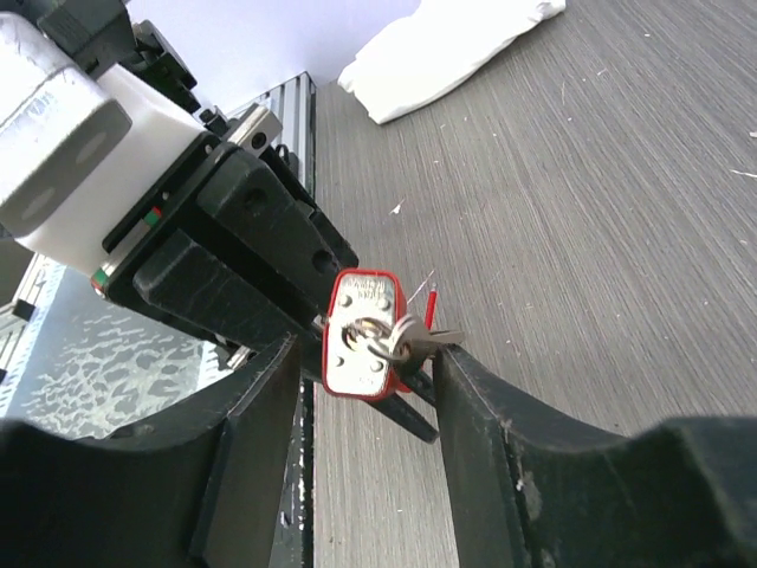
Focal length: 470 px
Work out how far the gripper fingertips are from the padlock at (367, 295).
1.2 in.
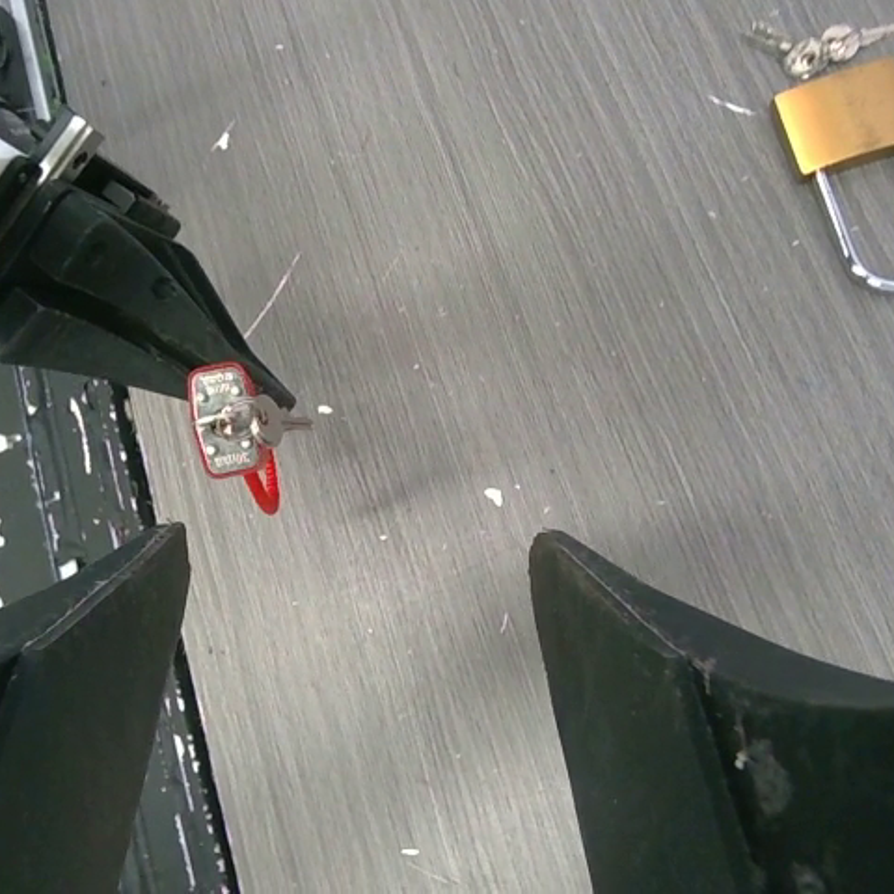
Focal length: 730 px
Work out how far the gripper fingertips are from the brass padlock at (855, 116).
14.3 in.
